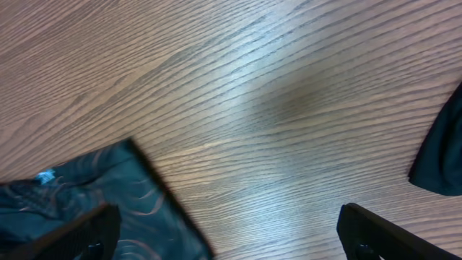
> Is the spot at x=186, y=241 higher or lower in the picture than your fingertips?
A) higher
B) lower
B)
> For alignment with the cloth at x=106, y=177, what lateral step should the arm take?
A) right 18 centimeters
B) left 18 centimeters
B)
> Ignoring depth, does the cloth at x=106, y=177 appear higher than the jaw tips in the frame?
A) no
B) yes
B)
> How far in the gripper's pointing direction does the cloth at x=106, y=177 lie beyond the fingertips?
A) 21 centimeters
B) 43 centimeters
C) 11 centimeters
A)
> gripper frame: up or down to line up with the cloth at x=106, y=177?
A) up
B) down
B)
